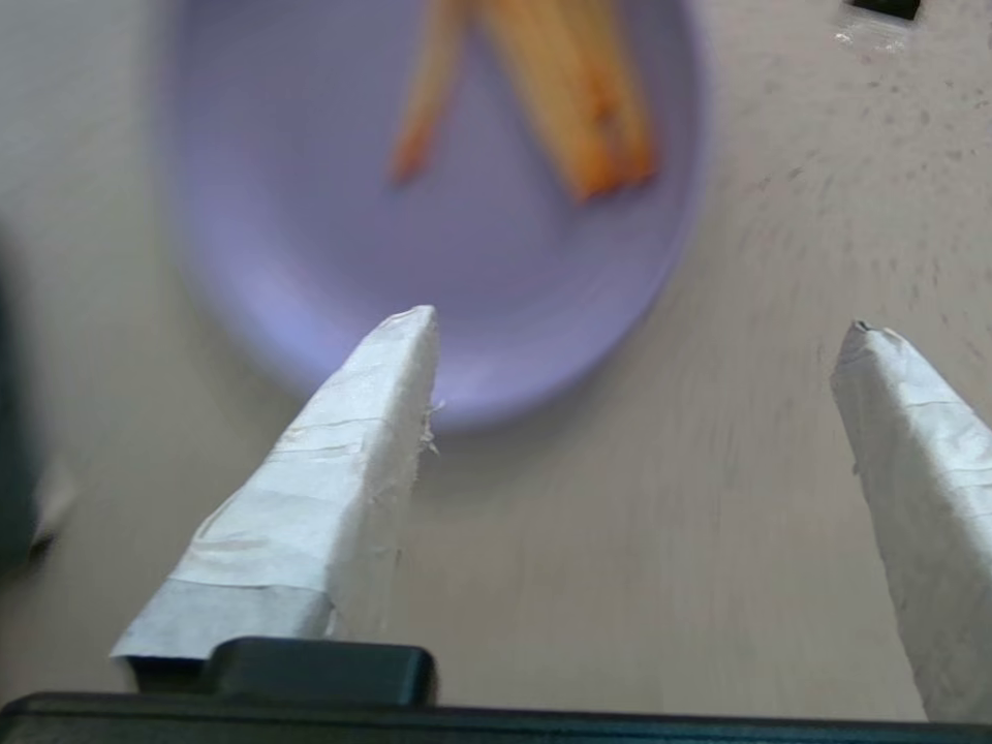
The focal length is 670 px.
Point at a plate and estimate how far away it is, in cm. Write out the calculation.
Position in the image: (345, 227)
Opposite edges: (173, 217), (693, 217)
Span in pixels = 693 - 173 = 520 px
Real span ≈ 20.2 cm
Distance from the camera = focal length * real span / span in pixels = 670 * 20.2 / 520 = 26.0 cm
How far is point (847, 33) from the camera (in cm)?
21.4
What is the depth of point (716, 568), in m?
0.266
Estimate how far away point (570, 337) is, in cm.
24.9
